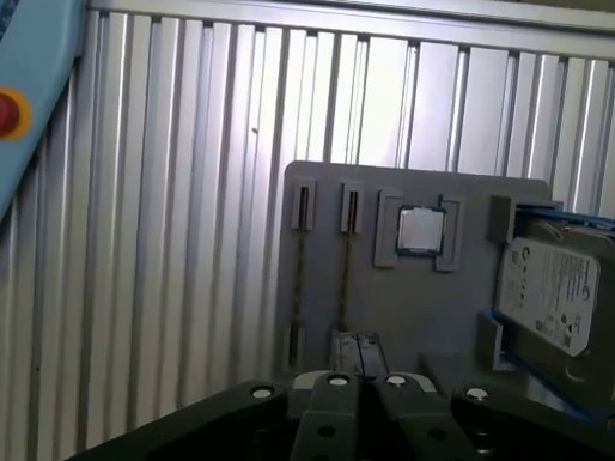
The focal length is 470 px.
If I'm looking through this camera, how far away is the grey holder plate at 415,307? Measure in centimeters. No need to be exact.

Around 37 centimeters.

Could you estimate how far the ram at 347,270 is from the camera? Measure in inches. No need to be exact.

Around 14 inches.

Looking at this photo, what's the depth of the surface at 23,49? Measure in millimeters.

Around 327 millimeters.

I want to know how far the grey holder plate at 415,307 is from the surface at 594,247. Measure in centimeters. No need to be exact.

Around 15 centimeters.

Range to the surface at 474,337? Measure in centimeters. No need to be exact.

Around 37 centimeters.

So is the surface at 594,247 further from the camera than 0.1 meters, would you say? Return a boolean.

True

